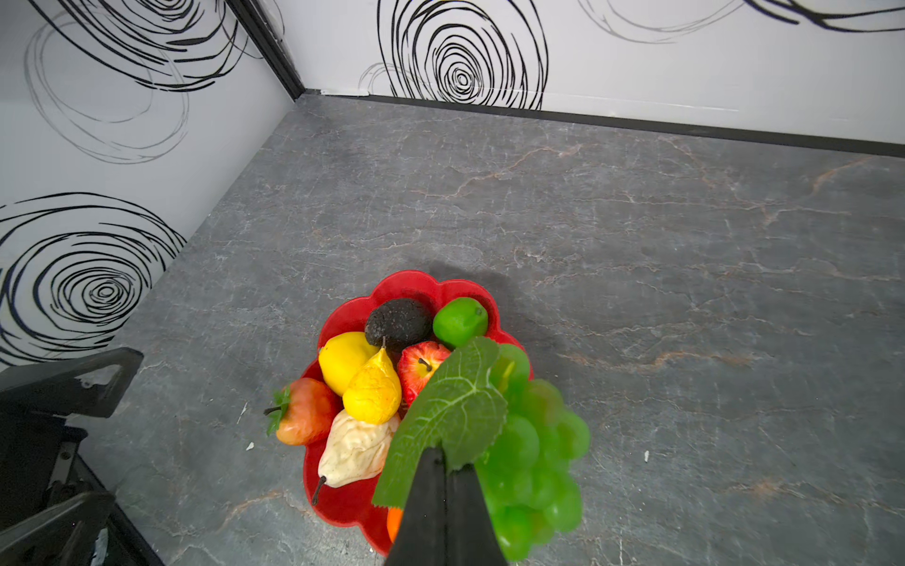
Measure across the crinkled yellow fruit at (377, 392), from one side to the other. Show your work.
Physical span: about 4.9 cm
Opposite edges: (357, 371), (396, 412)
Apparent span = sqrt((396 - 357)^2 + (412 - 371)^2) = 57 px
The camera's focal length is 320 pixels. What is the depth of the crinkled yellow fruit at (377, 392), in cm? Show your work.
Depth = focal length * physical span / apparent span = 320 * 4.9 / 57 = 27.5 cm
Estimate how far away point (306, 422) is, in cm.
29.8
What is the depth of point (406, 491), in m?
0.091
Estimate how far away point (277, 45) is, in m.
0.695
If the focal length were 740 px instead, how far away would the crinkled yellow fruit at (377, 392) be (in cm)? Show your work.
Depth = focal length * physical span / apparent span = 740 * 4.9 / 57 = 63.6 cm
